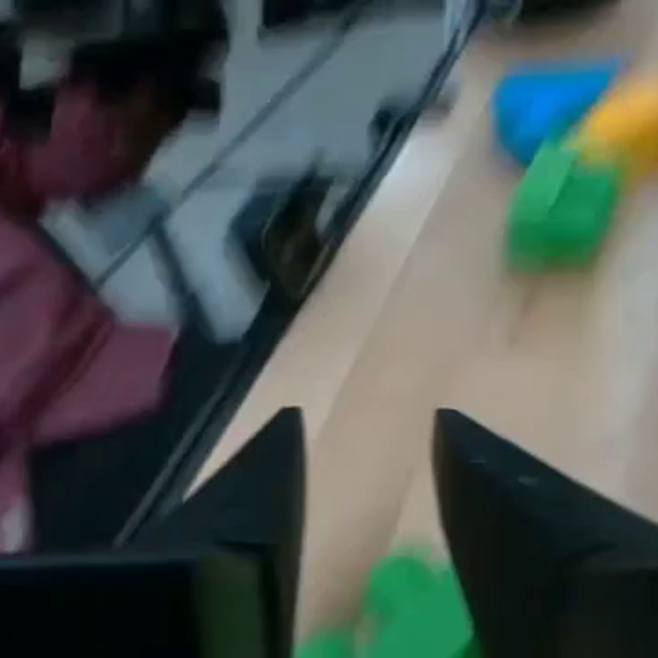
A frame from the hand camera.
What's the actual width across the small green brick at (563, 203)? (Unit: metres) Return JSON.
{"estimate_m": 0.042}
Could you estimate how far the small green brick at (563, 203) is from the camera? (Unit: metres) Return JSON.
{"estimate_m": 0.259}
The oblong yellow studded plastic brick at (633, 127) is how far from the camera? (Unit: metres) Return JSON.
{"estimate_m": 0.283}
